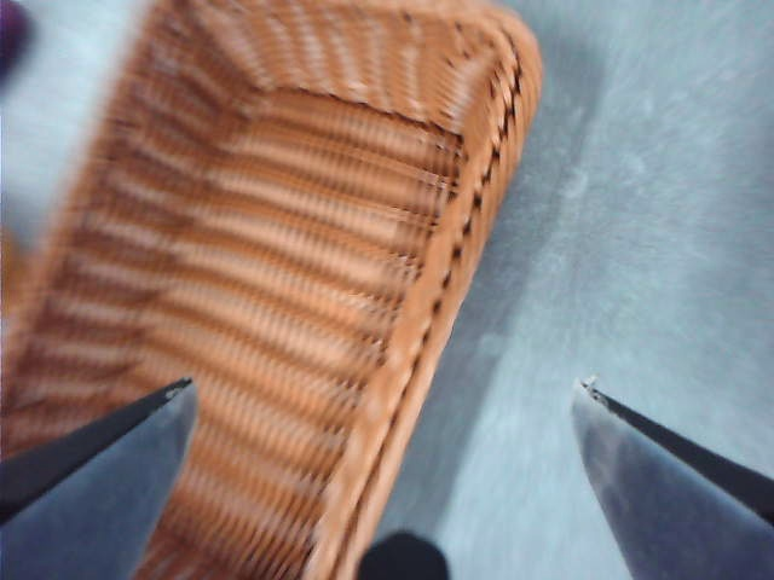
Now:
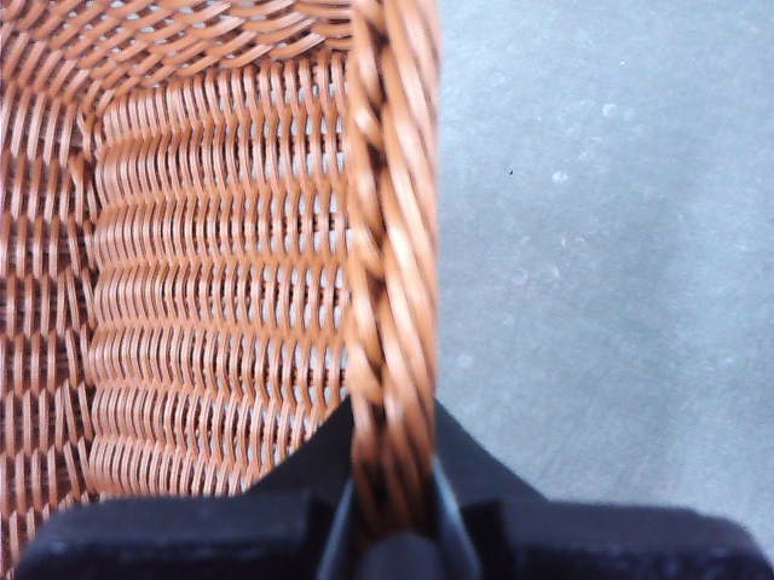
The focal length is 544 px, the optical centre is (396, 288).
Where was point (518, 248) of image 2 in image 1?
[567, 130]
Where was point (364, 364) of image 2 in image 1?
moved
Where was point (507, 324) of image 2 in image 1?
[557, 272]
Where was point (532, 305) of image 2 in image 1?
[600, 232]
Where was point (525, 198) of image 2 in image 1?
[575, 33]
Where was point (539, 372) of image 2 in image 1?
[620, 352]
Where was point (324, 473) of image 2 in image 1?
on the gripper
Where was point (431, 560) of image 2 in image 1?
on the gripper
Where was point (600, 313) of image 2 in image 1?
[727, 232]
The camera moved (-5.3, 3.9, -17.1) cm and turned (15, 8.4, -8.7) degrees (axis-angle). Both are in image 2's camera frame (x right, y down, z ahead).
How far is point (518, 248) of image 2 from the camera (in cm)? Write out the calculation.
Same point in image 1: (567, 130)
Lens distortion: small
Corrected for the turn = (567, 130) rotated by (-15, -8.4, 8.7) degrees = (488, 299)
Shift in y = 299 - 248 = 51 px
Pixels from centre = 299 - 288 = 11 px
Depth = (focal length * move down - pixels from centre * move ahead) / shift = (544 * 3.9 - 11 * (-17.1)) / 51 = (2121.6 - (-188.1)) / 51 = 2309.7 / 51 = 45.3 cm
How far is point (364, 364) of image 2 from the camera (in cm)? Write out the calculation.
Same point in image 1: it moved, so can't triangulate
Depth by eye: about 8.8 cm
